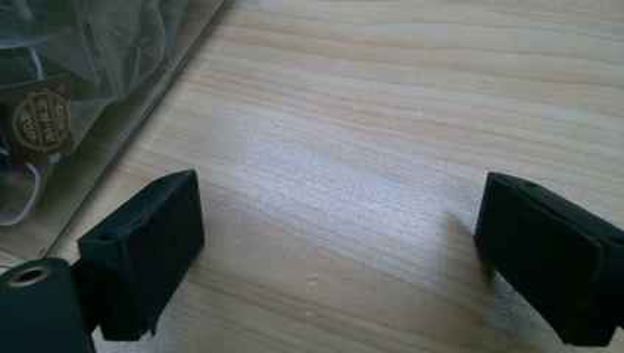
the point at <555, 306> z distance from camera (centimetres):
6.5
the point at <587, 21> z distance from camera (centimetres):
13.7
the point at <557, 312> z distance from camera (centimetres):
6.4
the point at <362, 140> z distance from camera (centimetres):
11.1
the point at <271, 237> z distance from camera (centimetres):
9.7
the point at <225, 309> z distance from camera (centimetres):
8.8
